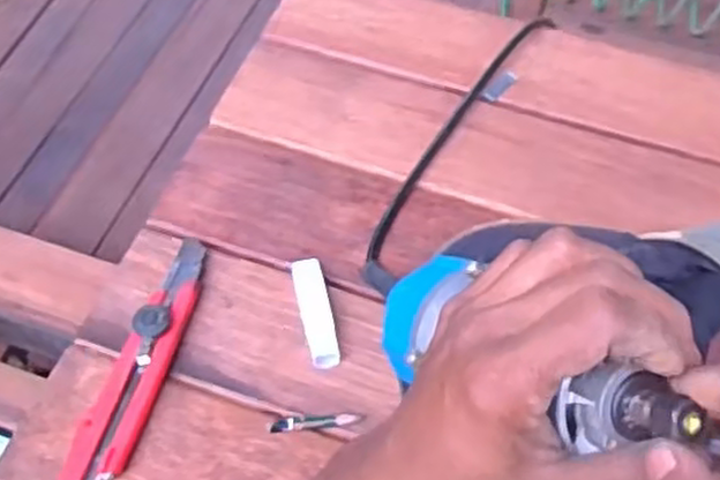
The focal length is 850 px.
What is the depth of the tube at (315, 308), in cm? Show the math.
Edges: (303, 259), (329, 370)
True size ≈ 6.9 cm
Size in the image = √((329 − 303)² + (370 − 259)²) = 114 px
Depth = focal length × true size ÷ size in the image = 850 × 6.9 ÷ 114 = 51.4 cm
